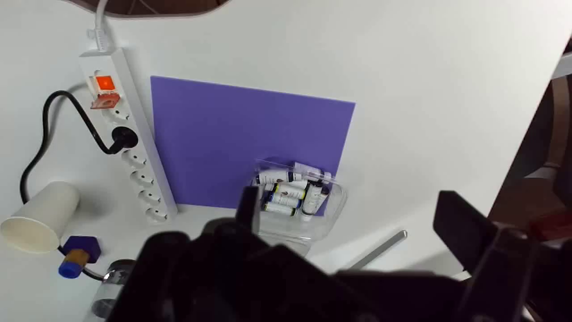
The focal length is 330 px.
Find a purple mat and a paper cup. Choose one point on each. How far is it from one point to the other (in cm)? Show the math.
Purple mat: at (241, 129), depth ~ 56.9 cm
Paper cup: at (42, 217), depth ~ 54.0 cm
Gap across the image ~ 35.5 cm
Depth gap = 56.9 - 54.0 = 2.9 cm
Distance = sqrt(gap across the image**2 + depth gap**2) = sqrt(35.5**2 + 2.9**2) = 35.6 cm
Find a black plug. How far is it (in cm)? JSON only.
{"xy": [124, 137], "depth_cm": 51.0}
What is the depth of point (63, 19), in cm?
45.7
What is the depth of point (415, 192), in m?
0.674
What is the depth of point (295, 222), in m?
0.688
